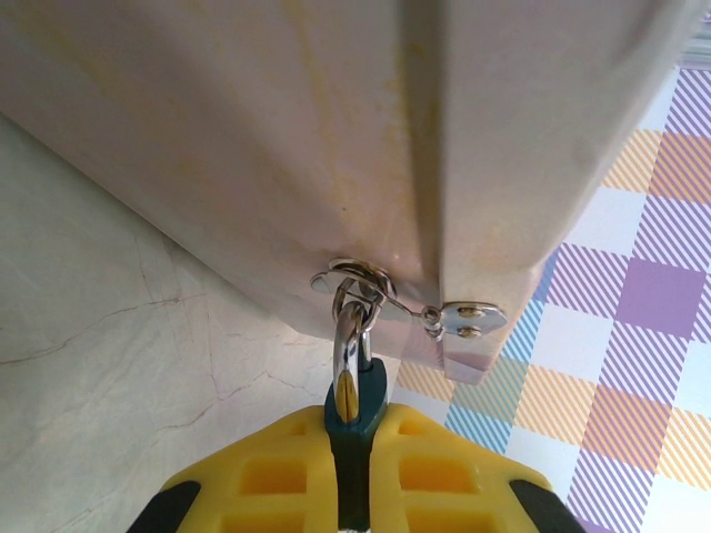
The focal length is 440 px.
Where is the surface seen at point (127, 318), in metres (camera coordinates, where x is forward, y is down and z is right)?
(0.116, 0.013, -0.059)

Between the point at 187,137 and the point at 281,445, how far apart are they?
5.3 cm

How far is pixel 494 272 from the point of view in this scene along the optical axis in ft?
0.253

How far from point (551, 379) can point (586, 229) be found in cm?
21.2

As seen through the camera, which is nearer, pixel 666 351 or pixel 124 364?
pixel 124 364

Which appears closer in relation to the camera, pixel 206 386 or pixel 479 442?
pixel 206 386

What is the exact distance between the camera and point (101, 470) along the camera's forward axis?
0.121m

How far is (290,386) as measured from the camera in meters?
0.238

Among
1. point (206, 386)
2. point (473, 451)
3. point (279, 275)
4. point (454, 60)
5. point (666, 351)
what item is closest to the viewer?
point (454, 60)

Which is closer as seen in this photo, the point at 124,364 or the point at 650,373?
the point at 124,364

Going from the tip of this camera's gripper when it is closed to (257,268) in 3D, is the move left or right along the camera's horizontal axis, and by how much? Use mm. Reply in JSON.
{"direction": "left", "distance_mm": 26}

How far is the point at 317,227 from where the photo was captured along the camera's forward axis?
0.082 meters

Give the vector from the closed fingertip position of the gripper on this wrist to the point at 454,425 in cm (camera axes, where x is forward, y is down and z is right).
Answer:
(52.9, 19.1, 15.0)

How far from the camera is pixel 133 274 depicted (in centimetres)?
11.4

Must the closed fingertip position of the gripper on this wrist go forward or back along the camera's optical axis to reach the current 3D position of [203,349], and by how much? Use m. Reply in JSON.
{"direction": "forward", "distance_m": 0.060}

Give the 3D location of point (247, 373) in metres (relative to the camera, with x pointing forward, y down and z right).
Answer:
(0.187, 0.045, -0.044)

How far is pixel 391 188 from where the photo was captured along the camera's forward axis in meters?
0.063

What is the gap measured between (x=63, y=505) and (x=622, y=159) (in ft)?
2.271

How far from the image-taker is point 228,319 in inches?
6.41

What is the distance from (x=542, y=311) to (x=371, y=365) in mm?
582

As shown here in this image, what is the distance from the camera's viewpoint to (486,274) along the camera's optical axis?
3.10 inches

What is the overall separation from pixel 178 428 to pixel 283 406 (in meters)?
0.090

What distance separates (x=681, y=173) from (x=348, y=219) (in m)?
0.674

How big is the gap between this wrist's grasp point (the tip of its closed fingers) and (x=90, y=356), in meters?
0.068

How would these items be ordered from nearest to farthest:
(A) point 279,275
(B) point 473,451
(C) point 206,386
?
(B) point 473,451, (A) point 279,275, (C) point 206,386

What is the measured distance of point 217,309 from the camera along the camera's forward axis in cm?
15.4

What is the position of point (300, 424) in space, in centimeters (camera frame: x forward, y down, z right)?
(8.1, 2.9, -0.9)
